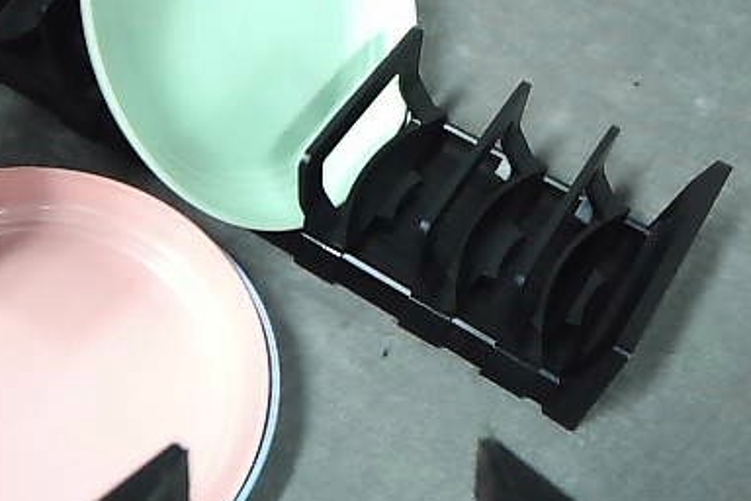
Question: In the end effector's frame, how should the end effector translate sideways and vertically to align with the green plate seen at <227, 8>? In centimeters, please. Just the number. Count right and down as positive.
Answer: [-5.1, -3.0]

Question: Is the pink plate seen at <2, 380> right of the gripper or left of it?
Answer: left

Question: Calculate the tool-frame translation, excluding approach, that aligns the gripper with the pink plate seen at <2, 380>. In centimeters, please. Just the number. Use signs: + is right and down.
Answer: [-14.9, 12.5]

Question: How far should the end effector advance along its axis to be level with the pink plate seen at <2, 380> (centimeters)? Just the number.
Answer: 25.1

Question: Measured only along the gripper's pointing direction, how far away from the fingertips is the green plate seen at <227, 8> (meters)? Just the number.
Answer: 0.344

